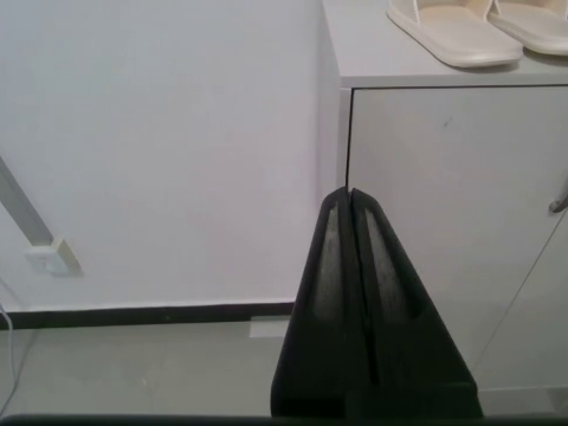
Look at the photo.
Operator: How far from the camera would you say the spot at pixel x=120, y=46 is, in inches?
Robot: approx. 20.4 inches
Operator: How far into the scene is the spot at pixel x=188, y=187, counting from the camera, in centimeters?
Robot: approx. 65.6 centimeters
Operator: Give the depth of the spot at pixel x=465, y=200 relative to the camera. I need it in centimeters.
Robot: approx. 35.3 centimeters
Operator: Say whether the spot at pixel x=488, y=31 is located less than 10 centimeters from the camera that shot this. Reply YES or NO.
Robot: NO
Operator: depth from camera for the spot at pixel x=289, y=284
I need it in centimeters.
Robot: approx. 81.7 centimeters
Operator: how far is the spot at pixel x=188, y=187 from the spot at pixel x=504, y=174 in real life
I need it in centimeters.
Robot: approx. 48.5 centimeters
